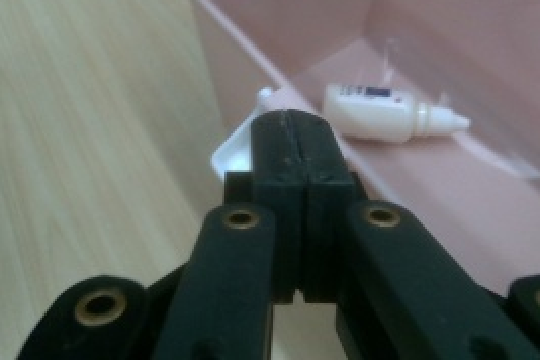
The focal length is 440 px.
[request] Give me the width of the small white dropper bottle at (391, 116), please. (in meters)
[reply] The real width of the small white dropper bottle at (391, 116) is roughly 0.031m.
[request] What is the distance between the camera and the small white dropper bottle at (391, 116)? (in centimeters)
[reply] The small white dropper bottle at (391, 116) sits 25.3cm from the camera.
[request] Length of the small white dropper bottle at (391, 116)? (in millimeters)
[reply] Measured along its longest side, the small white dropper bottle at (391, 116) is about 86mm.
